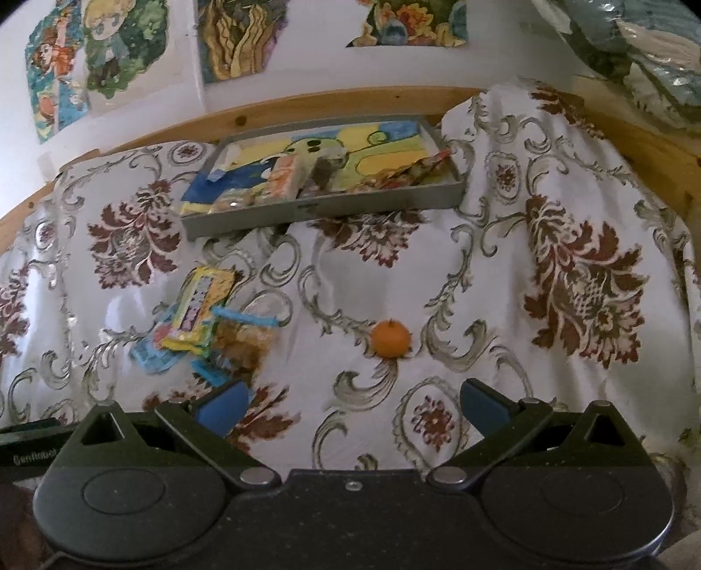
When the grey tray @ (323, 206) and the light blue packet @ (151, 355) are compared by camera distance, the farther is the grey tray.
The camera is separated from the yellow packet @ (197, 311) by 32.5 cm.
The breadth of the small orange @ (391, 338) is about 4.0 cm.
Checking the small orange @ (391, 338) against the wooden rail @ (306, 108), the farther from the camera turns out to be the wooden rail.
